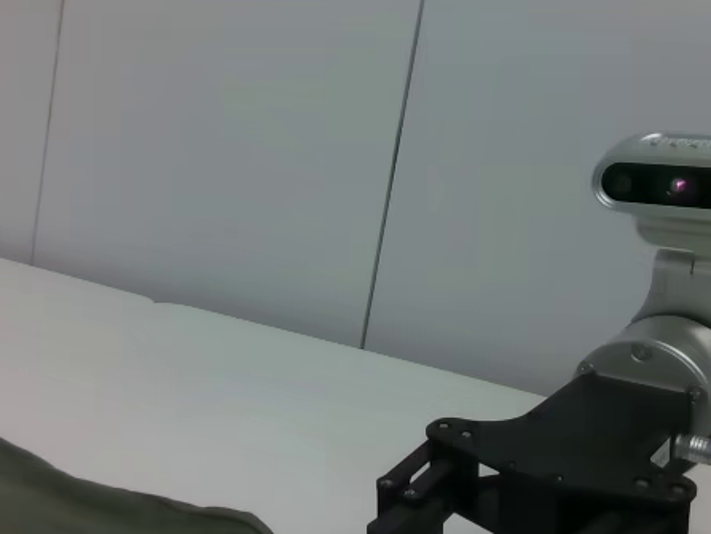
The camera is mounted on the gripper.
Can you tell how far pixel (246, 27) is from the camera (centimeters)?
93.0 centimeters.
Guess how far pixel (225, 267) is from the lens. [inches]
37.7 inches.
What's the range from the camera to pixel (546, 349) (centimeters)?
87.2 centimeters.
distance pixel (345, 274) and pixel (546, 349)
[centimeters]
19.6 centimeters.
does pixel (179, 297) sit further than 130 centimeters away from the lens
No.
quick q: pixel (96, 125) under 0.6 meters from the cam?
No.
